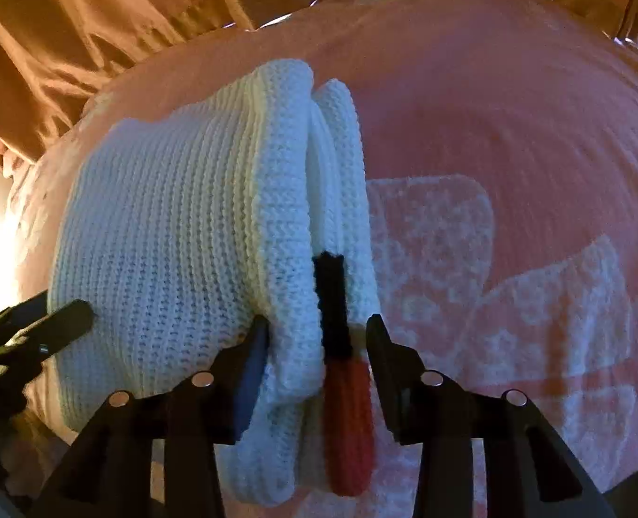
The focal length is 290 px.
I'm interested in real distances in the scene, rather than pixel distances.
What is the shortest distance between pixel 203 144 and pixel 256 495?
0.559ft

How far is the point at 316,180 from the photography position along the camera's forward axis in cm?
13.4

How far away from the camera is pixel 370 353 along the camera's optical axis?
0.102 metres

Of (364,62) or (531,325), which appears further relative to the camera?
(364,62)

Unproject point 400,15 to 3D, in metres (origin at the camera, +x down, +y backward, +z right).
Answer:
(-0.302, -0.254, 0.101)

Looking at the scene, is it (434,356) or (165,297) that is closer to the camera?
(165,297)

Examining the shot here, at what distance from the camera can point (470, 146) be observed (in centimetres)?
18.1

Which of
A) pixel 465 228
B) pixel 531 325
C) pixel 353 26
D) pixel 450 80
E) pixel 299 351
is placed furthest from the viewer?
pixel 353 26

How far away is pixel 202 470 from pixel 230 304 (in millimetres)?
76

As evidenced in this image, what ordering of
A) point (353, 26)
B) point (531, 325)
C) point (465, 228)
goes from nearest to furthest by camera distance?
point (531, 325)
point (465, 228)
point (353, 26)

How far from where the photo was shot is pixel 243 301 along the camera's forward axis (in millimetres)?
115

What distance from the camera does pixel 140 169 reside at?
14.0 centimetres

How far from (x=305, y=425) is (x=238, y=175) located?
0.383ft

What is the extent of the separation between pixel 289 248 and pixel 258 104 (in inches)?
2.99

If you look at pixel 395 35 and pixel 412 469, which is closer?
pixel 412 469

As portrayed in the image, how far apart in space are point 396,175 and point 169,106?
0.302m

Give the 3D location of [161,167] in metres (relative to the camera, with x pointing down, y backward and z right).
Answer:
(-0.049, -0.136, -0.086)

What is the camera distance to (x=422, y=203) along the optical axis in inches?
7.00

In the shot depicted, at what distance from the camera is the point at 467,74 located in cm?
19.8

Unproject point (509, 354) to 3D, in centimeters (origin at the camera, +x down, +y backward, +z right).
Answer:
(5.5, -13.2, 10.7)

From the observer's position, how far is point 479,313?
0.146 meters

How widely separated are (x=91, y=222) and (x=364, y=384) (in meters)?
0.171

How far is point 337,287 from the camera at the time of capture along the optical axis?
122 millimetres
